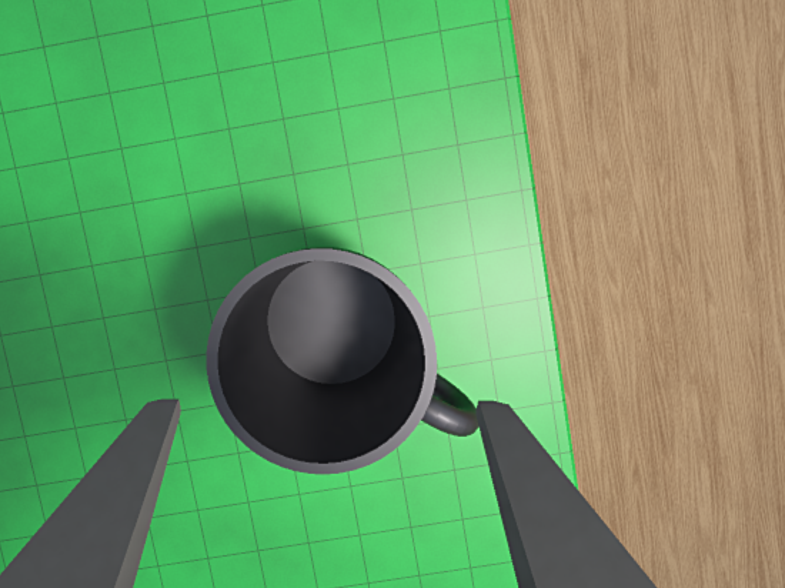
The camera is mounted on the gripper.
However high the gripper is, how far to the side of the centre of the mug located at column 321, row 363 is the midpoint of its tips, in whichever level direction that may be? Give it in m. 0.014 m.
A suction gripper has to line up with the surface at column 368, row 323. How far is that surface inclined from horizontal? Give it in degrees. 0°.
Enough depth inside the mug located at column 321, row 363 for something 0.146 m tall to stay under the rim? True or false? False.
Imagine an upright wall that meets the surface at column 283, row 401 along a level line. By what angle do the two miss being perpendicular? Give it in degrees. 84°.
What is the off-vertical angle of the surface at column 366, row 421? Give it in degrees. 5°.
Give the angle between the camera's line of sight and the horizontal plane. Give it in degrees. 80°.
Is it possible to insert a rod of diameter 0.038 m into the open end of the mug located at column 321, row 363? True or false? True.
